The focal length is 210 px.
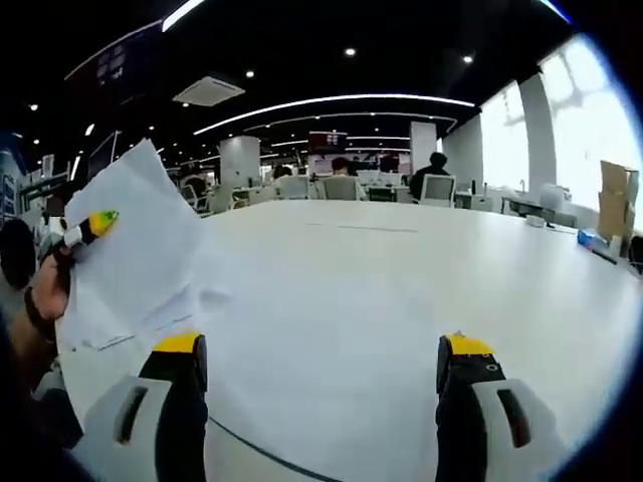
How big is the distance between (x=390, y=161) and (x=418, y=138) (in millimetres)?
1040

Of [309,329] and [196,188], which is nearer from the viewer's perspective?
[309,329]

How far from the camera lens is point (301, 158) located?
5183mm

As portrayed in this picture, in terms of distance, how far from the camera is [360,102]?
404.2cm

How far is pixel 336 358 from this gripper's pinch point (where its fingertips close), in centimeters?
2.9

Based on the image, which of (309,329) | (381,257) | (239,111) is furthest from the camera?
(239,111)

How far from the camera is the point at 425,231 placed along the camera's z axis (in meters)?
0.464

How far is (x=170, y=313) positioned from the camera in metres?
0.160

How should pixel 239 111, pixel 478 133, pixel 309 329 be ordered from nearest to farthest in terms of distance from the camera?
pixel 309 329 → pixel 478 133 → pixel 239 111

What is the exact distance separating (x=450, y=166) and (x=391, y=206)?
5.487m

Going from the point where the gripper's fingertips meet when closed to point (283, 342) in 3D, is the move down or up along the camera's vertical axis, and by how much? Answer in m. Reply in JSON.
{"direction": "down", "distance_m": 0.024}

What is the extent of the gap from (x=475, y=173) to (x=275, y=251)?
4.844m

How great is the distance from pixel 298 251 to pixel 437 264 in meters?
0.226

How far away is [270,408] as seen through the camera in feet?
0.311

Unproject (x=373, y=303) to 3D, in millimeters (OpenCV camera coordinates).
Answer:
(52, 61, 204)

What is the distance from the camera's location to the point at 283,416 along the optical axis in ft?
0.295

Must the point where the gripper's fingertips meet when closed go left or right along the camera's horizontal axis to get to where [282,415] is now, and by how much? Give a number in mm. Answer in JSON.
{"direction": "left", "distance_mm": 34}

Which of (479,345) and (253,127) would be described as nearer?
(479,345)

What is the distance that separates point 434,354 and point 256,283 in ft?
0.681

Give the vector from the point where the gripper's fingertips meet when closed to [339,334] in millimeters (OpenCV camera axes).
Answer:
(3, 19, 35)

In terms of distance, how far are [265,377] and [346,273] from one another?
0.176 meters

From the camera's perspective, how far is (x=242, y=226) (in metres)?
0.563

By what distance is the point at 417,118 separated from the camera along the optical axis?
175.63 inches

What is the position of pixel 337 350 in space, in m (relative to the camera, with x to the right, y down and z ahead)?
(0.012, 0.081, 0.145)

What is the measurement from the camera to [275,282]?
0.252 meters

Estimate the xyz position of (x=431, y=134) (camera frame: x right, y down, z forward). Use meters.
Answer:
(2.906, -2.909, 4.520)

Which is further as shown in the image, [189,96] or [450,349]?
[189,96]
